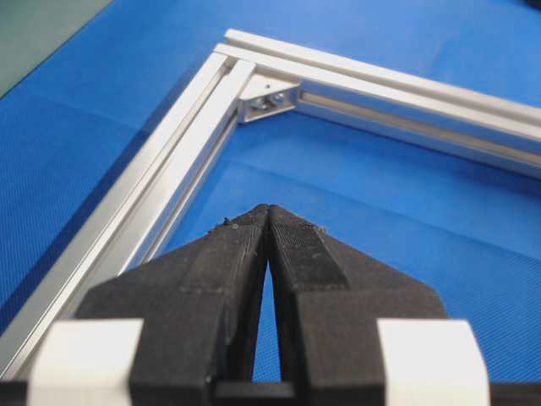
In camera coordinates, point 57,226 has a depth of 26cm.
distance from point 430,388 to point 57,226 is roughly 24cm
Point 47,44 has a depth from the camera of 36cm.
Subtracting the depth of point 437,187 from that of point 216,19 gives 10cm.
Relative to the camera, point 430,388 sits at a depth of 6cm.
Comparing point 13,84 with point 445,264, the object at greater depth is point 13,84.
